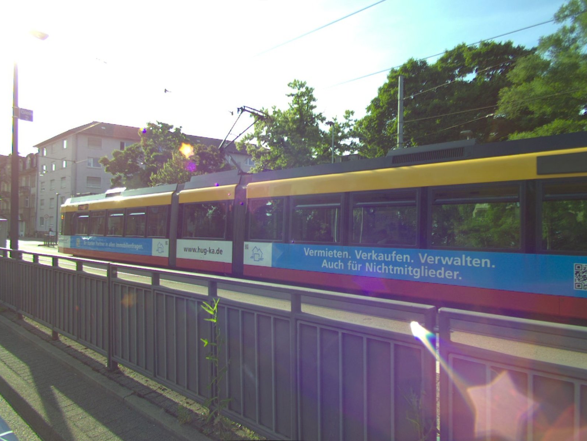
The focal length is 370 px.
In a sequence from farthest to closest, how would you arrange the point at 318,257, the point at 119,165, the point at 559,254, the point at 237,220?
1. the point at 119,165
2. the point at 237,220
3. the point at 318,257
4. the point at 559,254

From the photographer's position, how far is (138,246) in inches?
567

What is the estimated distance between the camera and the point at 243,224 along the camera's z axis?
10926 mm

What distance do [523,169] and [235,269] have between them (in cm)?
755

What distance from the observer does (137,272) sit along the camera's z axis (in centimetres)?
1355

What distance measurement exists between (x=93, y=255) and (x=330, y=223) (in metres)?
11.9

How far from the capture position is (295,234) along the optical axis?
9690mm

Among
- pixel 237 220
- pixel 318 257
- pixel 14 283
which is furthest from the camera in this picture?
pixel 237 220

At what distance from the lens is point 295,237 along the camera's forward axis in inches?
383

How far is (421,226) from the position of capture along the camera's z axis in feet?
24.9

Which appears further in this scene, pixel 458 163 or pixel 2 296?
pixel 458 163

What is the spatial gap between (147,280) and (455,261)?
8.90 metres

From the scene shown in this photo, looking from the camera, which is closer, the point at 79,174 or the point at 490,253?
the point at 490,253

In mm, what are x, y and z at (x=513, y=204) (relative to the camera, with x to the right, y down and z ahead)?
(3876, -269, 6820)

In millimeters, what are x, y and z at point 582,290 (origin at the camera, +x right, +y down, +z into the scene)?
(4545, 1075, 6165)

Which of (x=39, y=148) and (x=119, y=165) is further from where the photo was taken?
(x=39, y=148)

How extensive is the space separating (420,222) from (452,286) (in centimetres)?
135

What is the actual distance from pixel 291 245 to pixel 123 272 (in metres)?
7.70

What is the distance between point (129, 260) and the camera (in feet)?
48.5

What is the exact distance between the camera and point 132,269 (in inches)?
584

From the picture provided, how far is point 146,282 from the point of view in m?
10.8

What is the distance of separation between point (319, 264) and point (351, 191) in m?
1.91

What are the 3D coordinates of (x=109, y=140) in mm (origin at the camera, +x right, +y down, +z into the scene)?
(-28434, -11898, 54388)
